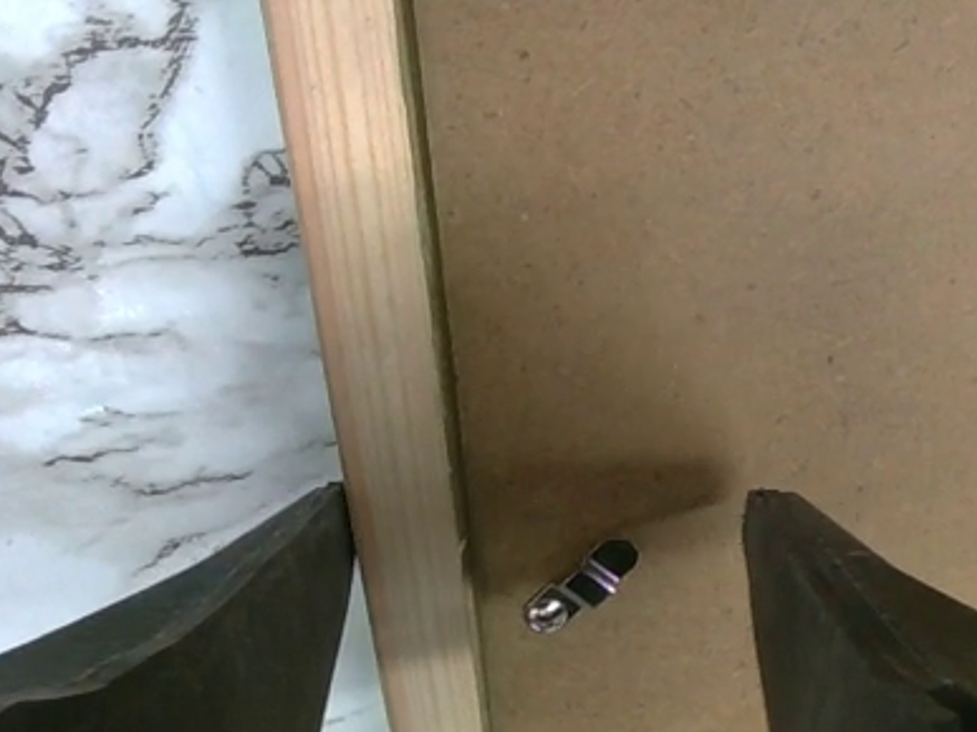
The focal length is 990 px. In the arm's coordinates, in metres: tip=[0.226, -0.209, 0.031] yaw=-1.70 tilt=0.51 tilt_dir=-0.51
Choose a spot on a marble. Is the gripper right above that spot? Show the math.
Marble: at (56, 382)
Spot straight below the gripper: (545, 481)
Error right in the image ≈ -0.071 m
Error up in the image ≈ 0.021 m
Image right, in the arm's axes = (cos(yaw), sin(yaw)) = (cos(-1.70), sin(-1.70)) = (-0.129, -0.992)
Image up, in the arm's axes = (-sin(yaw), cos(yaw)) = (0.992, -0.129)
Move = error right × image right + error up × image up = -0.071 × (-0.129, -0.992) + 0.021 × (0.992, -0.129) = (0.030, 0.068) m
Goal = tip + move = (0.226, -0.209) + (0.030, 0.068) = (0.256, -0.141) m
Length of the move = √(0.030² + 0.068²) = 0.074 m
Lined up (within 0.02 m)? 0.074 ≥ 0.02, so no
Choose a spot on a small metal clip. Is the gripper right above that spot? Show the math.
Small metal clip: at (612, 559)
Spot straight below the gripper: (545, 481)
Error right in the image ≈ 0.011 m
Error up in the image ≈ -0.014 m
Image right, in the arm's axes = (cos(yaw), sin(yaw)) = (cos(-1.70), sin(-1.70)) = (-0.129, -0.992)
Image up, in the arm's axes = (-sin(yaw), cos(yaw)) = (0.992, -0.129)
Move = error right × image right + error up × image up = 0.011 × (-0.129, -0.992) + (-0.014) × (0.992, -0.129) = (-0.015, -0.009) m
Goal = tip + move = (0.226, -0.209) + (-0.015, -0.009) = (0.211, -0.218) m
Length of the move = √((-0.015)² + (-0.009)²) = 0.017 m
Lined up (within 0.02 m)? 0.017 < 0.02, so yes
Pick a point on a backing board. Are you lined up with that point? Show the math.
Backing board: at (915, 142)
Spot straight below the gripper: (545, 481)
Error right in the image ≈ 0.057 m
Error up in the image ≈ 0.053 m
Image right, in the arm's axes = (cos(yaw), sin(yaw)) = (cos(-1.70), sin(-1.70)) = (-0.129, -0.992)
Image up, in the arm's axes = (-sin(yaw), cos(yaw)) = (0.992, -0.129)
Move = error right × image right + error up × image up = 0.057 × (-0.129, -0.992) + 0.053 × (0.992, -0.129) = (0.045, -0.063) m
Goal = tip + move = (0.226, -0.209) + (0.045, -0.063) = (0.271, -0.272) m
Length of the move = √(0.045² + (-0.063)²) = 0.077 m
Lined up (within 0.02 m)? 0.077 ≥ 0.02, so no
